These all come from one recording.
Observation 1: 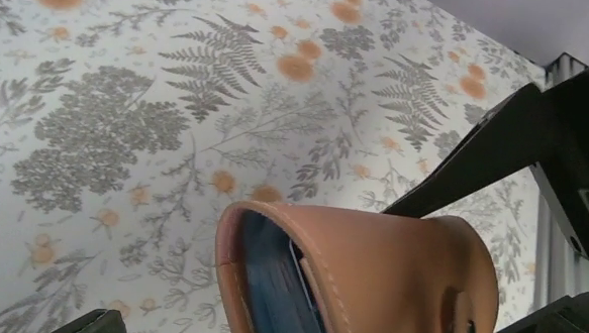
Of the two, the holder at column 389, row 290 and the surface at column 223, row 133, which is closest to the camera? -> The holder at column 389, row 290
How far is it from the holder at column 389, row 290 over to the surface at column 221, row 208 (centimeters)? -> ~26.9 cm
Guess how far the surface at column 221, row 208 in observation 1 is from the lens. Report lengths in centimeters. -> ~36.0 cm
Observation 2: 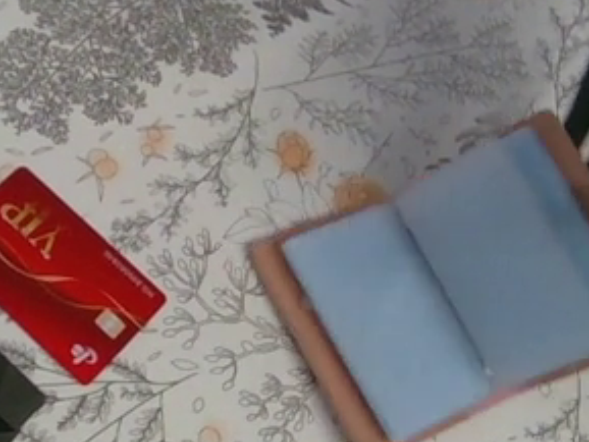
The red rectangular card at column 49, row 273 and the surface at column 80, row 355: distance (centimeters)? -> ~3.6 cm
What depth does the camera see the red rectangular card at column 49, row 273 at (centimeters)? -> ~35.2 cm
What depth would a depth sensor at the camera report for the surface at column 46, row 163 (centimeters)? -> ~37.1 cm
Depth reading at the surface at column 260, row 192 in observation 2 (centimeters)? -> ~41.0 cm
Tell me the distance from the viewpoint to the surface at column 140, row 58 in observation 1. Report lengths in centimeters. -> ~42.4 cm
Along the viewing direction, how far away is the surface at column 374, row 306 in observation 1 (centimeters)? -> ~9.7 cm
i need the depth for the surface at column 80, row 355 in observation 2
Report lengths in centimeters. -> ~34.4 cm
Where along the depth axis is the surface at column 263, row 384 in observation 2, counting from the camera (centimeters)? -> ~37.4 cm
